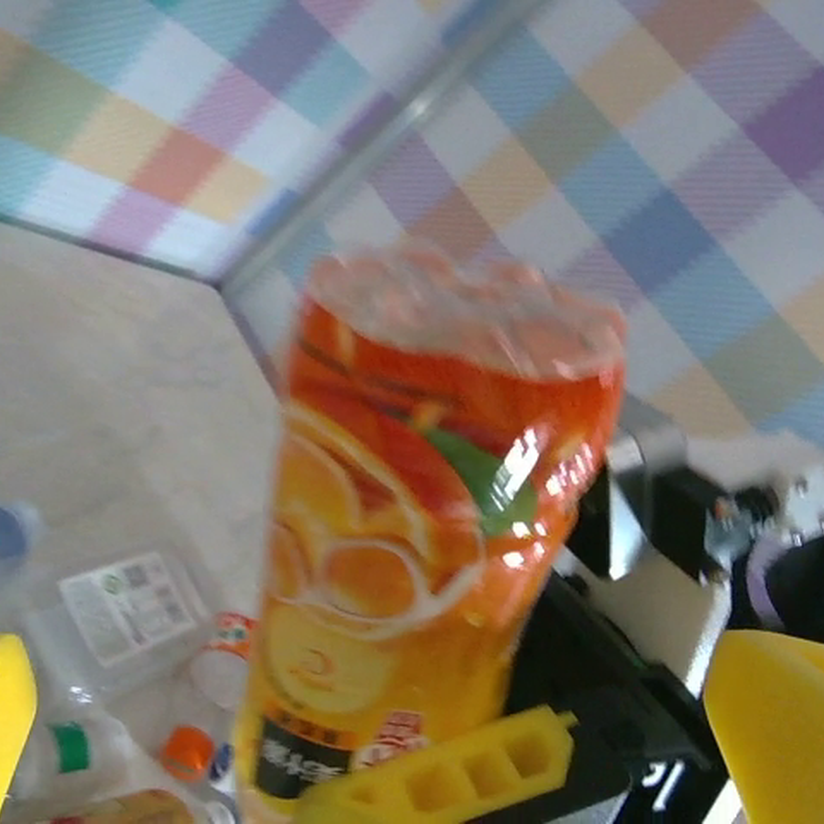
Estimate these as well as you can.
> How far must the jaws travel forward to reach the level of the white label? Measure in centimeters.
26.7 centimetres
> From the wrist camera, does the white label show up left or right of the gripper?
left
